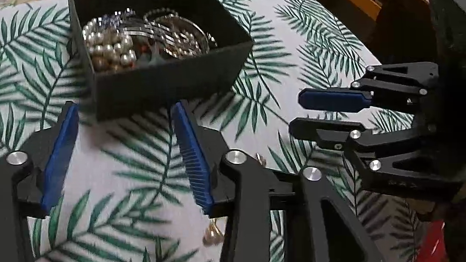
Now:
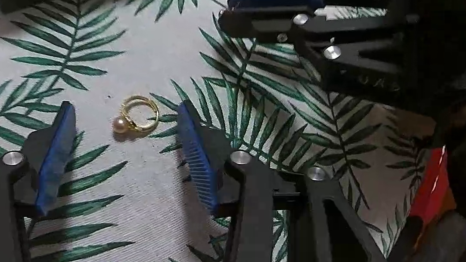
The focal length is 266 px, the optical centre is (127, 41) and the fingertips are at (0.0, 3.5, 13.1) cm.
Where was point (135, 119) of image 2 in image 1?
[221, 228]
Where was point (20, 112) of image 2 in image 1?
[126, 223]
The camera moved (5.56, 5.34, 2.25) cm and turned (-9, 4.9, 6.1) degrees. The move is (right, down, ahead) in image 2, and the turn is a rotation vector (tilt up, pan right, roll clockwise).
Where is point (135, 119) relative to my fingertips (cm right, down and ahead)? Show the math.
In image 1: (221, 228)
Lens distortion: too large to triangulate
Depth ≈ 13.4 cm
Right of the camera ≈ 0.4 cm
Down from the camera ≈ 4.1 cm
Offset = (right, down, depth) − fingertips = (0.4, 4.1, 13.4) − (0.0, 3.5, 13.1) = (0.4, 0.6, 0.3) cm
Between the fingers? yes
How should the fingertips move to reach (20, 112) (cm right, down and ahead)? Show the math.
In image 1: (126, 223)
Lens distortion: too large to triangulate
Depth ≈ 13.2 cm
Right of the camera ≈ -5.8 cm
Down from the camera ≈ 3.9 cm
Offset = (right, down, depth) − fingertips = (-5.8, 3.9, 13.2) − (0.0, 3.5, 13.1) = (-5.8, 0.4, 0.1) cm
Between the fingers? no
